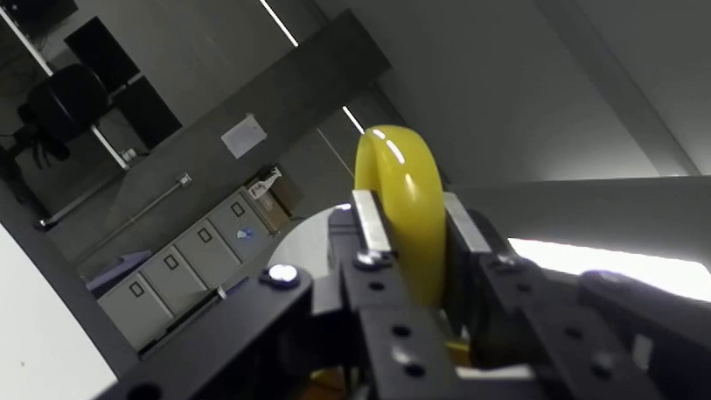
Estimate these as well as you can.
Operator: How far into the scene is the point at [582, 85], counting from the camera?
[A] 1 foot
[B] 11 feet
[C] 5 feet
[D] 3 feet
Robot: B
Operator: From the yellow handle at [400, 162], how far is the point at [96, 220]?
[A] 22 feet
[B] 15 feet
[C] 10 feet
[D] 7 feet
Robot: B
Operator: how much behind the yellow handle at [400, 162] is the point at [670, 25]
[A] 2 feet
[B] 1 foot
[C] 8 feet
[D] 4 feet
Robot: C
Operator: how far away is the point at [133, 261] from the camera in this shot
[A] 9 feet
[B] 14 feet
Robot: B
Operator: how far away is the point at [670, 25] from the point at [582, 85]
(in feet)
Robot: 2 feet
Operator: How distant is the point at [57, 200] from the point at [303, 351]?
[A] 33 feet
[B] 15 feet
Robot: B
